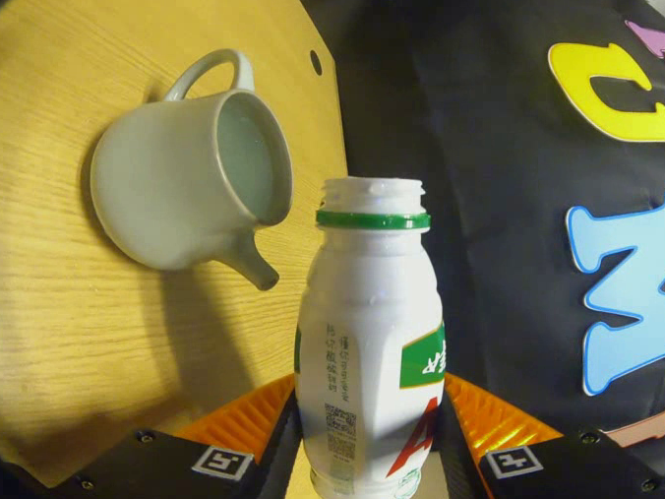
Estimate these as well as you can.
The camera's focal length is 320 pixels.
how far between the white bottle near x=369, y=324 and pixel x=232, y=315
0.161 m or so.
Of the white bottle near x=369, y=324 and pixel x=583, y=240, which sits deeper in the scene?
Probably pixel x=583, y=240.
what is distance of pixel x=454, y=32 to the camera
Depth: 0.453 m.
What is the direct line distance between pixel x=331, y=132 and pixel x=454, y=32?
It's about 0.366 m.
